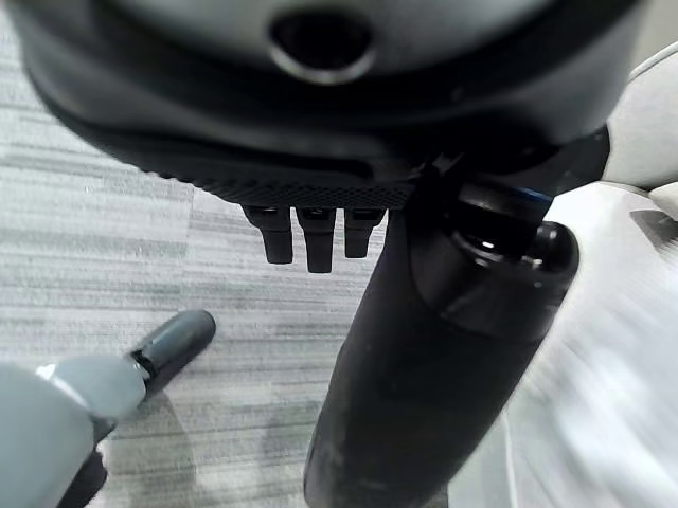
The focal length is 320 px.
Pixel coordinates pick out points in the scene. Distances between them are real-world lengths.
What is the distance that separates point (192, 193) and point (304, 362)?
0.378 metres

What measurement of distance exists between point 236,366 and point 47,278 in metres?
0.327

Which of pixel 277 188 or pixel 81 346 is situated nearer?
pixel 277 188

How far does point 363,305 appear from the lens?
8.0cm

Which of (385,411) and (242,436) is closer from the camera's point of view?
(385,411)

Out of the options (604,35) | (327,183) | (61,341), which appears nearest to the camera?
(604,35)

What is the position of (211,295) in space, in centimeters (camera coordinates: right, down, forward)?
(-25.4, 5.1, 57.2)

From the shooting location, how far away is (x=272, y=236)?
15.2cm

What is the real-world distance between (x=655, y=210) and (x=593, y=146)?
1.089 feet

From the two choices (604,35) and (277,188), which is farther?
(277,188)

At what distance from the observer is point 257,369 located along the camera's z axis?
1.868 ft

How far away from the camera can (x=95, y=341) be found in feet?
1.675

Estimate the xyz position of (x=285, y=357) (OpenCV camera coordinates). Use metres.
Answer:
(-0.125, 0.165, 0.587)

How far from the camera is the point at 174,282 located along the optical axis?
0.559m

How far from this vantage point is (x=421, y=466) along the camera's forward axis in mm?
70

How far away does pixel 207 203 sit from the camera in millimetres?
601

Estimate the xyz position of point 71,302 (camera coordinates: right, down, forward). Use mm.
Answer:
(-450, 56, 512)

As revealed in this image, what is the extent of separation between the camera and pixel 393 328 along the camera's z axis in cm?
6.5

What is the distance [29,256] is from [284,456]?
0.527m

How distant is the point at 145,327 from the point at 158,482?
0.786 feet

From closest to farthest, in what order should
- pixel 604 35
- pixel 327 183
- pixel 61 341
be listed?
pixel 604 35, pixel 327 183, pixel 61 341

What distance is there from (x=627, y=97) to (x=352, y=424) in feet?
1.277

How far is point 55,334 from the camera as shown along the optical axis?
1.629ft
